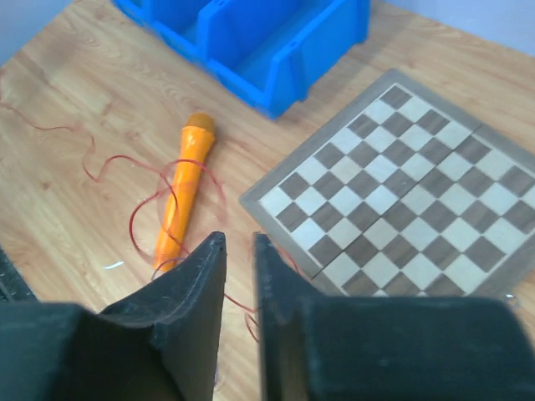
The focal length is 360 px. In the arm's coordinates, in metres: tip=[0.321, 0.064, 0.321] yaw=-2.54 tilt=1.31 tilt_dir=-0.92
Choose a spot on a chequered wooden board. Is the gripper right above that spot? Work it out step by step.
Chequered wooden board: at (410, 206)
Spot straight below the gripper: (299, 319)
Error right in the picture ~ 0.140 m
Error up in the picture ~ 0.120 m
Picture right, in the arm's axes = (cos(yaw), sin(yaw)) = (cos(-2.54), sin(-2.54)) = (-0.824, -0.566)
Picture up, in the arm's axes = (-sin(yaw), cos(yaw)) = (0.566, -0.824)
Move = error right * picture right + error up * picture up = 0.140 * (-0.824, -0.566) + 0.120 * (0.566, -0.824) = (-0.047, -0.178) m
New position = tip + move = (0.321, 0.064) + (-0.047, -0.178) = (0.274, -0.114) m
Length of the move = sqrt((-0.047)**2 + (-0.178)**2) = 0.184 m
Lined up (within 0.02 m)? 0.184 >= 0.02, so no
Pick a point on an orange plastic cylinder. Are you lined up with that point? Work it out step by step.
Orange plastic cylinder: at (198, 129)
Spot straight below the gripper: (299, 319)
Error right in the picture ~ -0.126 m
Error up in the picture ~ 0.256 m
Picture right, in the arm's axes = (cos(yaw), sin(yaw)) = (cos(-2.54), sin(-2.54)) = (-0.824, -0.566)
Picture up, in the arm's axes = (-sin(yaw), cos(yaw)) = (0.566, -0.824)
Move = error right * picture right + error up * picture up = -0.126 * (-0.824, -0.566) + 0.256 * (0.566, -0.824) = (0.249, -0.140) m
New position = tip + move = (0.321, 0.064) + (0.249, -0.140) = (0.570, -0.076) m
Length of the move = sqrt(0.249**2 + (-0.140)**2) = 0.286 m
Lined up (within 0.02 m)? 0.286 >= 0.02, so no
